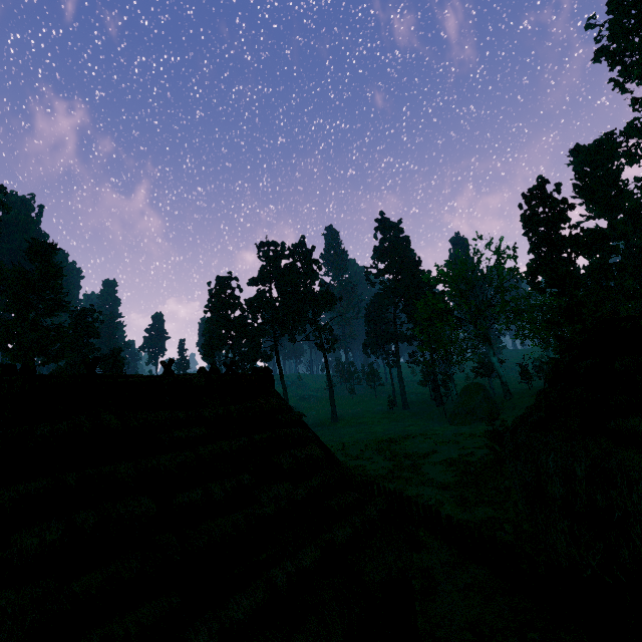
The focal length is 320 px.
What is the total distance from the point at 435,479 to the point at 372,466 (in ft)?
23.5

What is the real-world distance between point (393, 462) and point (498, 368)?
26.1 m

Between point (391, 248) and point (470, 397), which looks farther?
point (391, 248)

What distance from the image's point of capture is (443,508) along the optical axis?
14.5 m

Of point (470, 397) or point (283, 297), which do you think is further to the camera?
point (283, 297)

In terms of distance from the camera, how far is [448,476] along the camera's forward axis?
19719 millimetres

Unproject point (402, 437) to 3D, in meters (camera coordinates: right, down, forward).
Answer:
(9.07, 12.97, 35.62)

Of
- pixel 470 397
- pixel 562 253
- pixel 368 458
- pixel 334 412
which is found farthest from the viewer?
pixel 334 412

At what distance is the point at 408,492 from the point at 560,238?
109 feet

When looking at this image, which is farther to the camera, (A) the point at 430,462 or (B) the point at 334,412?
(B) the point at 334,412

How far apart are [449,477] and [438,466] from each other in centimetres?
330

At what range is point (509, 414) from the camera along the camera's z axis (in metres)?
38.3

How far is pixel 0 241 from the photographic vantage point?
79375 mm

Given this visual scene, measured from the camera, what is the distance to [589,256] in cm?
3281

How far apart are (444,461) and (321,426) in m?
35.7

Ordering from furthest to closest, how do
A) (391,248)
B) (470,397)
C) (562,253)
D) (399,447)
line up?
1. (391,248)
2. (470,397)
3. (562,253)
4. (399,447)

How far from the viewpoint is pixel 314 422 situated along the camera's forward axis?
6181cm

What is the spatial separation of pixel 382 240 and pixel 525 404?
147 feet

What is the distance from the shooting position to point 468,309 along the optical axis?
45000mm

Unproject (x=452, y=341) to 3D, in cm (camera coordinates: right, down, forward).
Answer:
(2245, 350, 5462)

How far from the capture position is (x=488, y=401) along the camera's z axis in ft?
136

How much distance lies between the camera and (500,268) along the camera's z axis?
41188 millimetres

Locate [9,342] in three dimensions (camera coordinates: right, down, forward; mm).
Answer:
(-41511, 2874, 42781)
